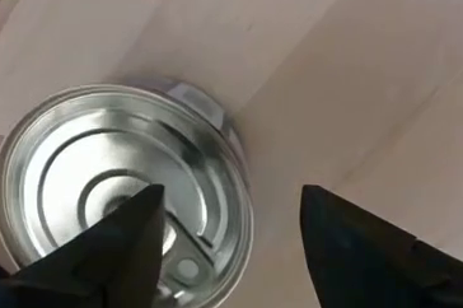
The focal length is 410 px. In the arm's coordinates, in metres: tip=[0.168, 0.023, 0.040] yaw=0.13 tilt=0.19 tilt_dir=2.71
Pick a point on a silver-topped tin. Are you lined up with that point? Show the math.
Silver-topped tin: at (93, 177)
Where the gripper would land: (225, 197)
Gap right in the image ≈ -0.039 m
Gap up in the image ≈ 0.003 m
Image right, in the arm's axes = (cos(yaw), sin(yaw)) = (cos(0.13), sin(0.13)) = (0.992, 0.130)
Image up, in the arm's axes = (-sin(yaw), cos(yaw)) = (-0.130, 0.992)
Move = gap right × image right + gap up × image up = -0.039 × (0.992, 0.130) + 0.003 × (-0.130, 0.992) = (-0.039, -0.002) m
Goal = tip + move = (0.168, 0.023) + (-0.039, -0.002) = (0.129, 0.021) m
Length of the move = √((-0.039)² + (-0.002)²) = 0.039 m
Lined up (within 0.02 m)? 0.039 ≥ 0.02, so no
